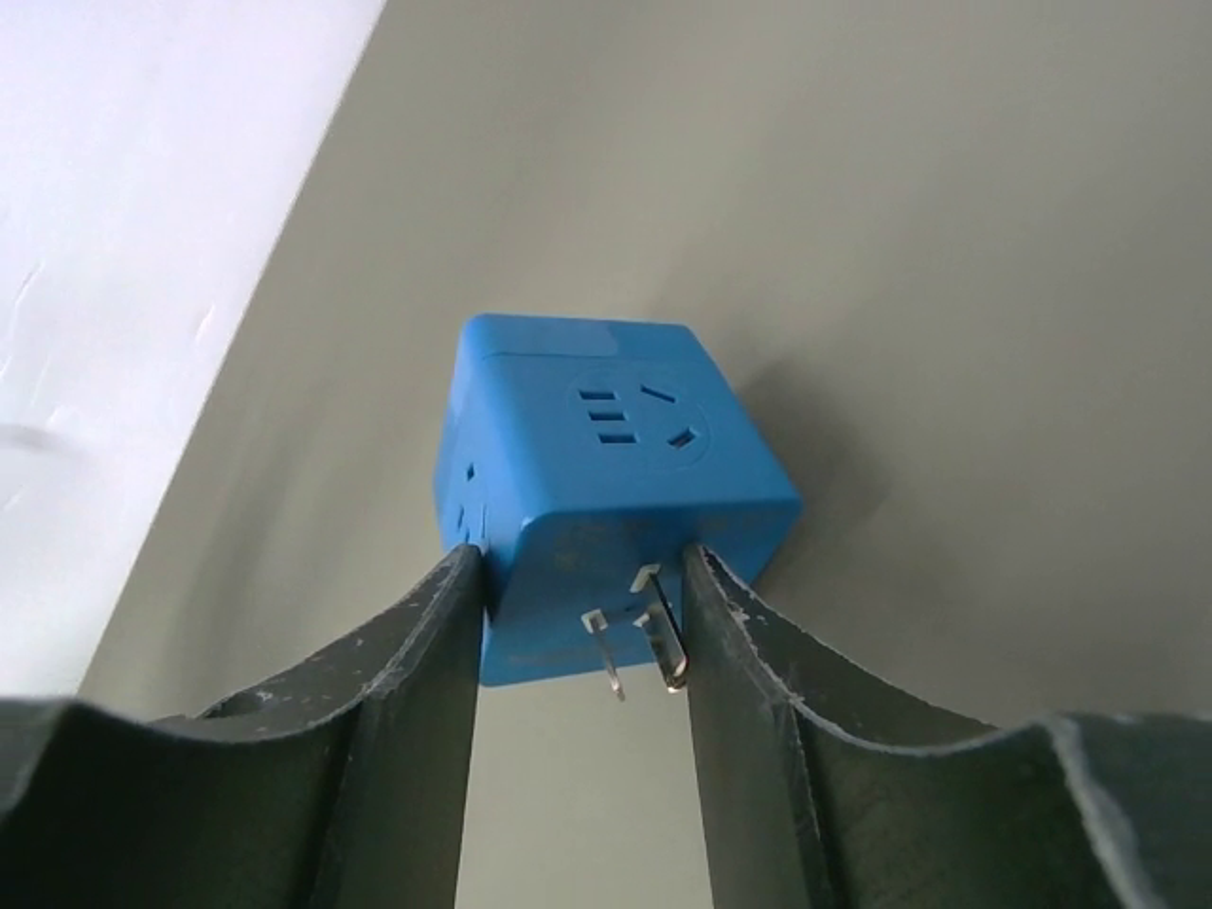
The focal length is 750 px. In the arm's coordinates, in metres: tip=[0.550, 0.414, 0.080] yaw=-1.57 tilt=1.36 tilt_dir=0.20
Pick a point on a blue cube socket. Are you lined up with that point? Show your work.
Blue cube socket: pixel (599, 453)
Where the gripper would land, going straight down: (587, 561)
Error right in the picture ~ 0.014 m
Error up in the picture ~ 0.015 m
Picture right, in the arm's axes = (cos(yaw), sin(yaw)) = (cos(-1.57), sin(-1.57)) = (0.001, -1.000)
Picture up, in the arm's axes = (-sin(yaw), cos(yaw)) = (1.000, 0.001)
Move = error right * picture right + error up * picture up = 0.014 * (0.001, -1.000) + 0.015 * (1.000, 0.001) = (0.015, -0.014) m
New position = tip + move = (0.550, 0.414) + (0.015, -0.014) = (0.565, 0.400) m
Distance to move = sqrt(0.015**2 + (-0.014)**2) = 0.021 m
Lined up (within 0.02 m)? 0.021 >= 0.02, so no
